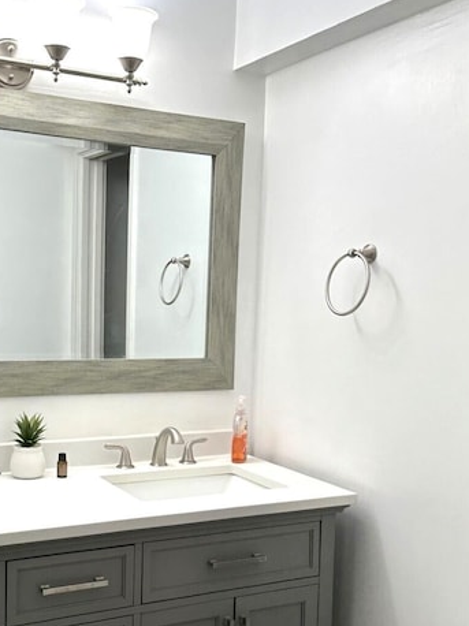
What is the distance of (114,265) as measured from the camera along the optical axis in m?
2.59

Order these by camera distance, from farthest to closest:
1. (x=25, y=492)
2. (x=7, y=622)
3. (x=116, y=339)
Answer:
(x=116, y=339) > (x=25, y=492) > (x=7, y=622)

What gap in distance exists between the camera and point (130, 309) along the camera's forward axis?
104 inches

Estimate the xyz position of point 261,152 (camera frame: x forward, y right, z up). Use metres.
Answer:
(2.84, 0.08, 0.50)

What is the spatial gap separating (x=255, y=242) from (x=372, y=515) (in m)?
0.96

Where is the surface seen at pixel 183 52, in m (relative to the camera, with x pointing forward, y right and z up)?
(2.70, -0.15, 0.77)

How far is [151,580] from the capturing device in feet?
6.72

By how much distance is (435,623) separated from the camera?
2.12 meters

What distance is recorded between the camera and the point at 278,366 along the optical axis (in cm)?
275

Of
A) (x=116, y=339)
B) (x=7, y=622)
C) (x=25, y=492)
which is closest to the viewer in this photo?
(x=7, y=622)

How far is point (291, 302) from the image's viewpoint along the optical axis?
106 inches

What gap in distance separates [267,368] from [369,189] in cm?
70

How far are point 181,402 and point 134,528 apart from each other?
77 cm

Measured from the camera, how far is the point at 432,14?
2219 mm

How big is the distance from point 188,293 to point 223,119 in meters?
0.54

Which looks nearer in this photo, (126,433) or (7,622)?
(7,622)

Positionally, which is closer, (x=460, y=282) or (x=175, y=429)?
(x=460, y=282)

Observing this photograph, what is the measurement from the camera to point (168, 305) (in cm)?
270

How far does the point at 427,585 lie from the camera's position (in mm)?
2154

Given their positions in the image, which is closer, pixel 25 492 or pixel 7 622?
pixel 7 622

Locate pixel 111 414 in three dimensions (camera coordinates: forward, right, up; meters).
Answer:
(2.61, -0.37, -0.30)

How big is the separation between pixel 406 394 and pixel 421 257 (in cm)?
34

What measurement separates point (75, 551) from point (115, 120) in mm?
1258
